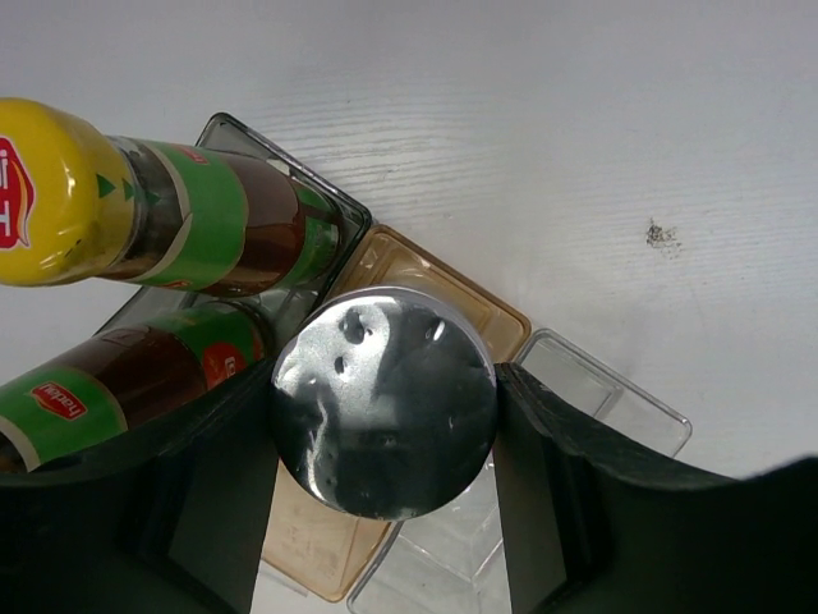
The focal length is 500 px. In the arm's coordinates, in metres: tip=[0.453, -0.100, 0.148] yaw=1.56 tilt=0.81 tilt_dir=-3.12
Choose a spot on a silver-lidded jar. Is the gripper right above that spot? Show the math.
Silver-lidded jar: at (385, 415)
Spot straight below the gripper: (385, 371)
Gap right in the image ≈ 0.002 m
Gap up in the image ≈ -0.004 m
Image right, in the arm's axes = (cos(yaw), sin(yaw)) = (cos(1.56), sin(1.56)) = (0.011, 1.000)
Image up, in the arm's axes = (-sin(yaw), cos(yaw)) = (-1.000, 0.011)
Move = gap right · image right + gap up · image up = 0.002 · (0.011, 1.000) + (-0.004) · (-1.000, 0.011) = (0.004, 0.002) m
Goal = tip + move = (0.453, -0.100) + (0.004, 0.002) = (0.457, -0.098) m
Length of the move = √(0.004² + 0.002²) = 0.004 m
Lined up (within 0.02 m)? 0.004 < 0.02, so yes
